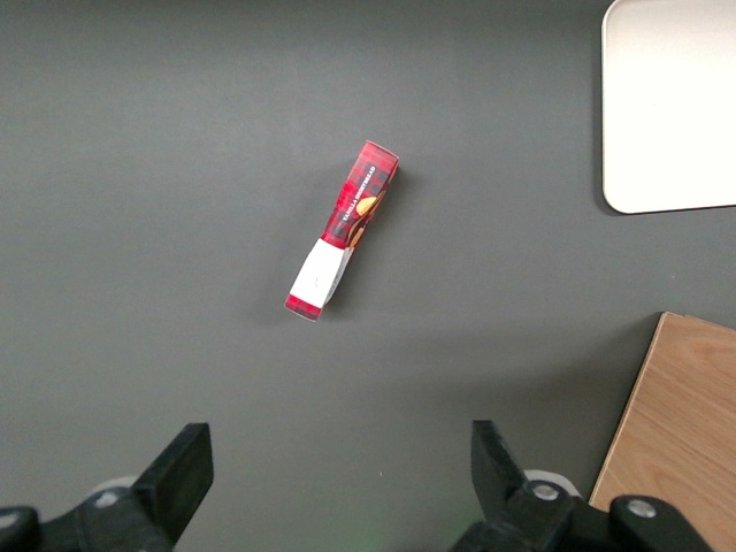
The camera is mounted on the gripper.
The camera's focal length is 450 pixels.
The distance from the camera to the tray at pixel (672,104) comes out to 22.1 inches.
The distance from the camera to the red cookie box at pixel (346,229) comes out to 19.4 inches.
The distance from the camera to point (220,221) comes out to 23.5 inches.
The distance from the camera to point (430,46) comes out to 22.0 inches.
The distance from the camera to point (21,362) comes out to 24.9 inches.
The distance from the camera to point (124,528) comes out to 3.6 inches.
